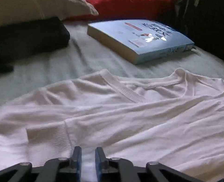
Give me the range from the camera to pixel (33, 120).
1) 0.174 m
2) 0.123 m
3) 0.247 m
4) 0.350 m
1
Give me the range from the camera to pixel (97, 45).
1) 0.367 m
2) 0.042 m
3) 0.178 m
4) 0.086 m
1
Give me the range from the camera to pixel (15, 132).
1) 0.075 m
2) 0.157 m
3) 0.329 m
2
